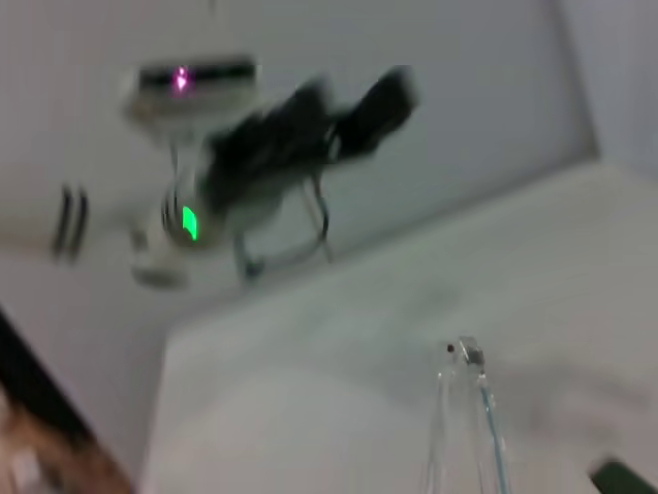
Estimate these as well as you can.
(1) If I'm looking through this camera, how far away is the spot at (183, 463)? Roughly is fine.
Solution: 52 cm
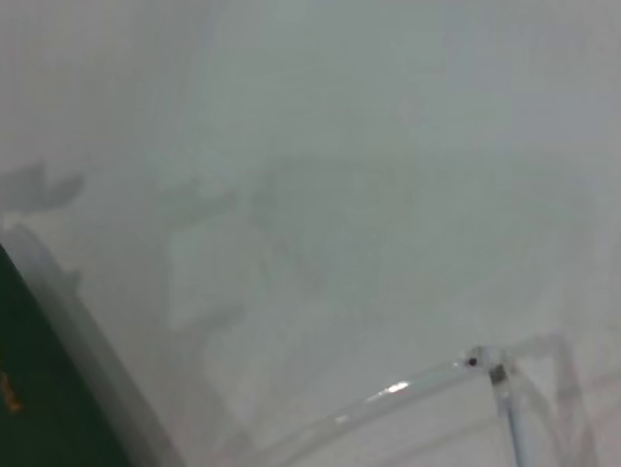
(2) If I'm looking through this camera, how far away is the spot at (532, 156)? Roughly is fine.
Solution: 28 cm
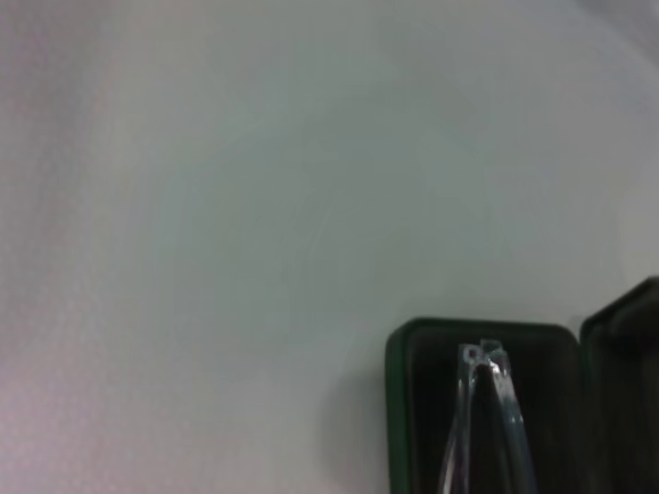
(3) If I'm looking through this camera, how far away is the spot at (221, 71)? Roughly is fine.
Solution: 24 cm
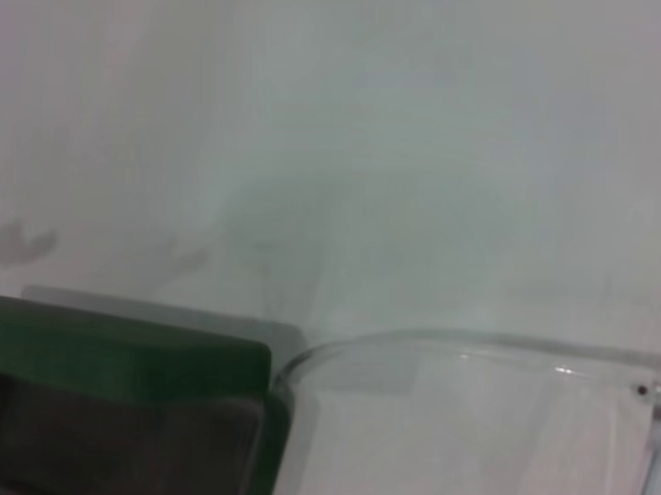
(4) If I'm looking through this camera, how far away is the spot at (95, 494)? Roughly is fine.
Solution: 30 cm
